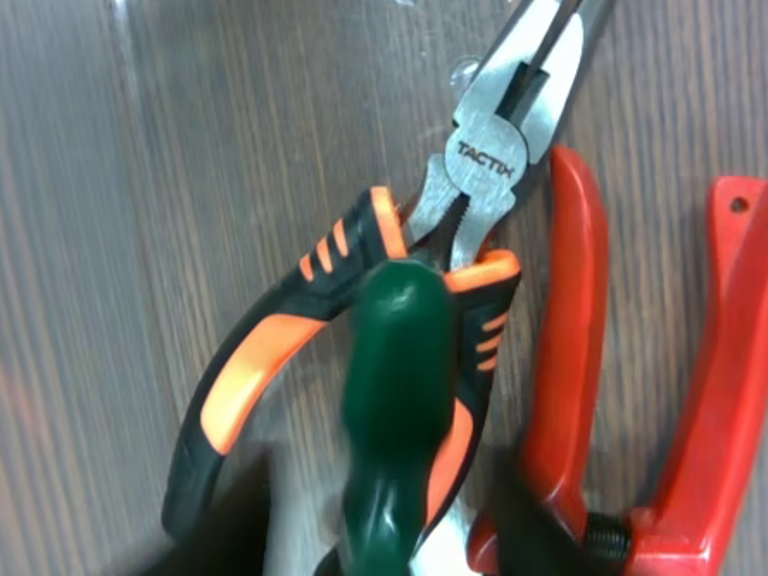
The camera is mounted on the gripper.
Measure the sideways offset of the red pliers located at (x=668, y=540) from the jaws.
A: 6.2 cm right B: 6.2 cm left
A: 6.2 cm right
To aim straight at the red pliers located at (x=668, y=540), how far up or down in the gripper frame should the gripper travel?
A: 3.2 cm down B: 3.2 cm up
A: 3.2 cm down
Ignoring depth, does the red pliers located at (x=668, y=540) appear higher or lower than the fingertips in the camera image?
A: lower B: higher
A: lower
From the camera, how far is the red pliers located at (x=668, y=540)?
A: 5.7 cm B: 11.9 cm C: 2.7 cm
B: 11.9 cm
